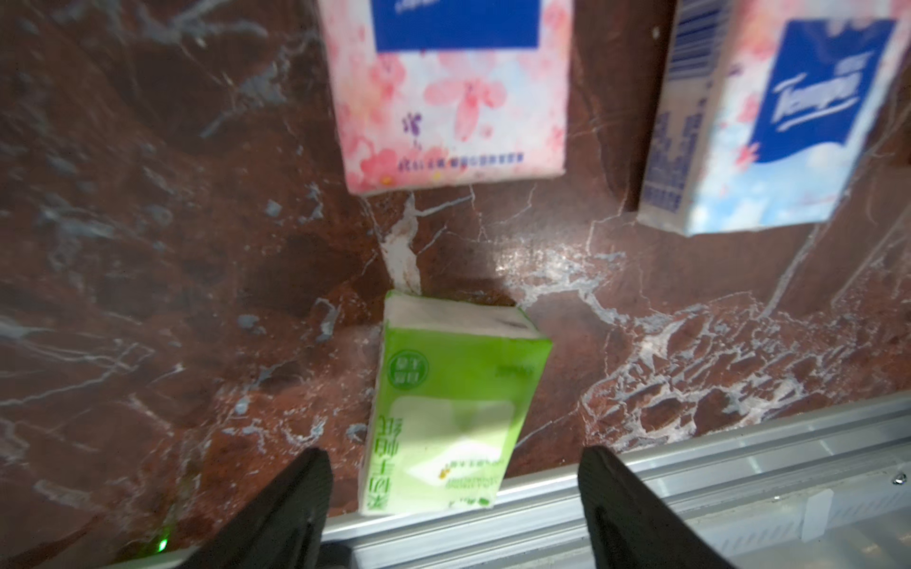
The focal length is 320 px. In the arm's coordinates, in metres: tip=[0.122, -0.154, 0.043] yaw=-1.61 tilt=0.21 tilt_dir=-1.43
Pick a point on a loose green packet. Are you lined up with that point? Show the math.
Loose green packet: at (442, 394)
Where the gripper would land: (448, 439)
Offset right in the picture ≈ -0.001 m
Offset up in the picture ≈ 0.017 m
Picture right, in the arm's axes = (cos(yaw), sin(yaw)) = (cos(-1.61), sin(-1.61)) = (-0.039, -0.999)
Picture up, in the arm's axes = (-sin(yaw), cos(yaw)) = (0.999, -0.039)
Move = offset right × picture right + offset up × picture up = -0.001 × (-0.039, -0.999) + 0.017 × (0.999, -0.039) = (0.017, 0.000) m
New position = tip + move = (0.122, -0.154) + (0.017, 0.000) = (0.139, -0.154) m
Distance to move = √(0.017² + 0.000²) = 0.017 m
Lined up (within 0.02 m)? 0.017 < 0.02, so yes
